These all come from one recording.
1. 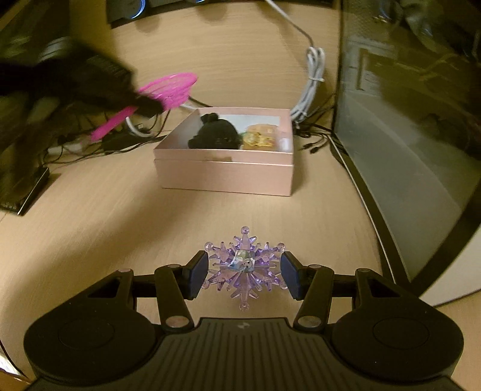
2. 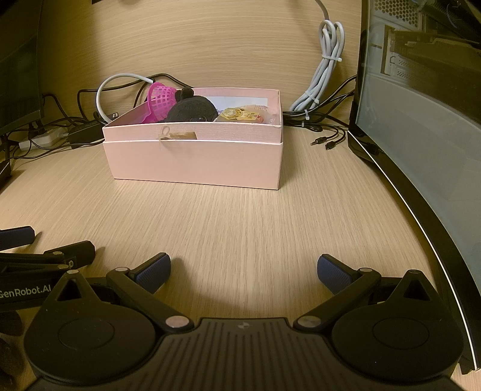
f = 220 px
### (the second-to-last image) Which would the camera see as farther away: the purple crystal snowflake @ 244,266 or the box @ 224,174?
the box

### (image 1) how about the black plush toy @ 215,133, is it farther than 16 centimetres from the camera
yes

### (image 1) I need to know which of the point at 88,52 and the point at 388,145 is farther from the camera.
the point at 388,145

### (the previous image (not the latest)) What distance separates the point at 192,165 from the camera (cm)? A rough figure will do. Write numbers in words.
thirty-one centimetres

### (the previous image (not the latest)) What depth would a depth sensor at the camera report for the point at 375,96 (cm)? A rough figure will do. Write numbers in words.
twenty-three centimetres

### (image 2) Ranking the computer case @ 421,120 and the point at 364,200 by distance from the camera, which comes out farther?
the point at 364,200

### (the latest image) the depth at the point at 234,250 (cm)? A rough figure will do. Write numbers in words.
seventeen centimetres

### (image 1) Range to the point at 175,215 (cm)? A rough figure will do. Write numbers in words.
thirty centimetres

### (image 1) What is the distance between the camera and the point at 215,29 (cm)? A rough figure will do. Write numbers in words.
thirty-six centimetres

